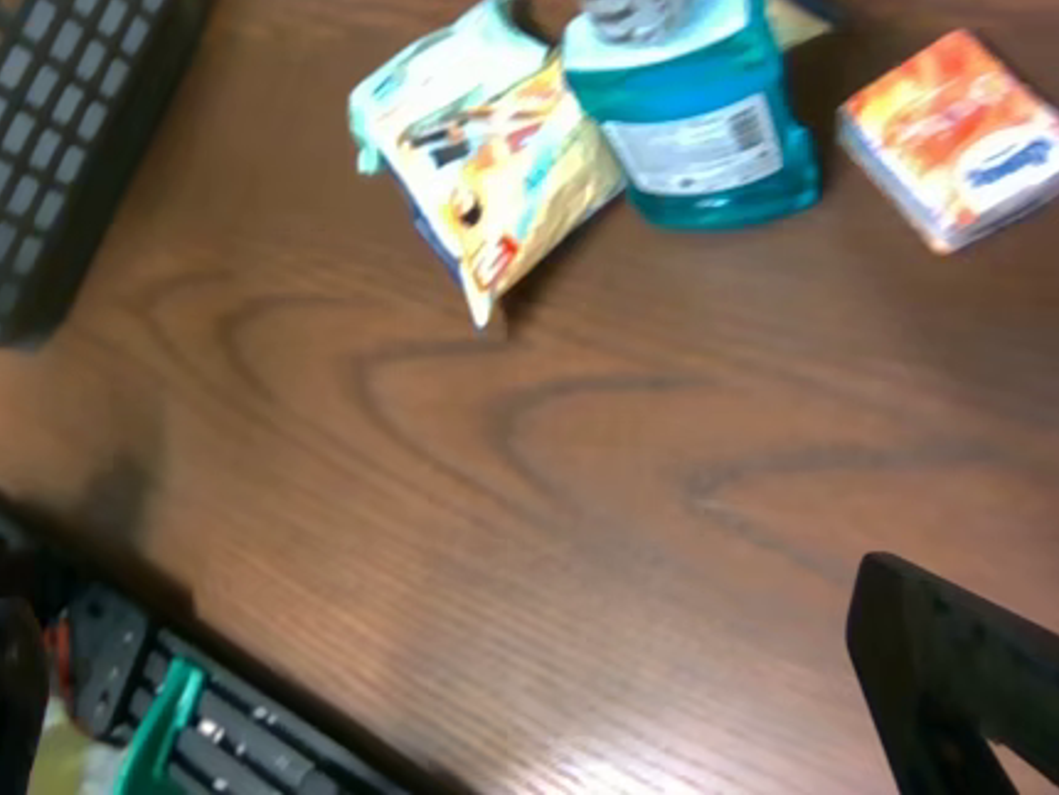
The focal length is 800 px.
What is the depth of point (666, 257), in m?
0.373
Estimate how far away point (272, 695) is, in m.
0.400
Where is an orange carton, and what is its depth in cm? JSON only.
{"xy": [956, 139], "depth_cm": 29.7}
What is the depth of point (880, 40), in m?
0.352
